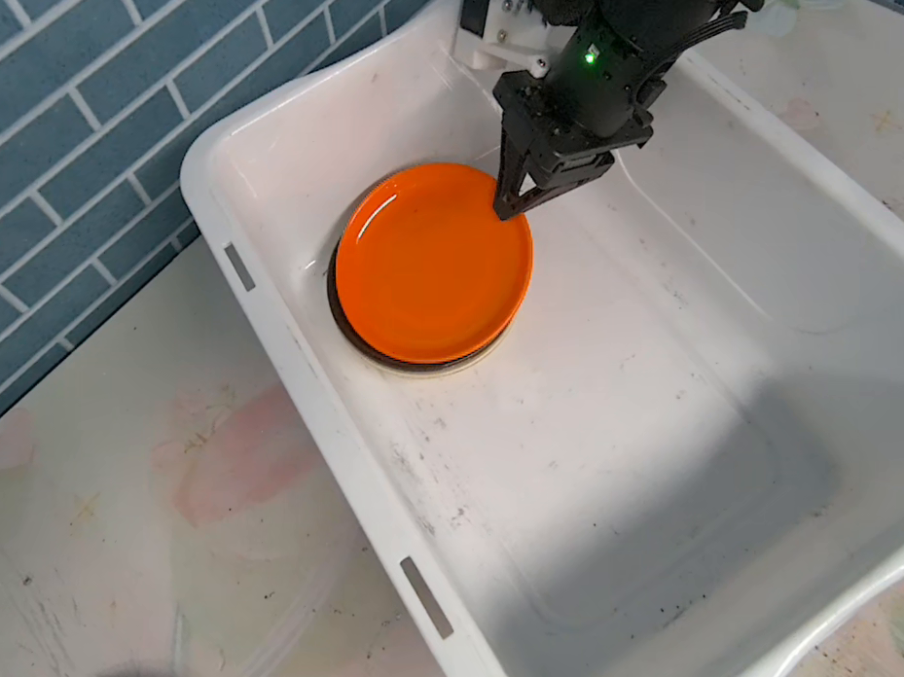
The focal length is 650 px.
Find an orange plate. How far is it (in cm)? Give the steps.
Position in the image: (433, 270)
Endpoints: (373, 190), (492, 340)
Apparent size = √((492 − 373)² + (340 − 190)²) = 191 px
Physical size ≈ 14.9 cm
Depth = focal length × physical size / apparent size = 650 × 14.9 / 191 = 50.7 cm
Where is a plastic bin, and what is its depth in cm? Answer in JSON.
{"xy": [757, 409], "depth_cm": 45.7}
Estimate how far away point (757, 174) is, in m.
0.40
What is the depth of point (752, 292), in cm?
45.0
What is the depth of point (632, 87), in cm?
35.4
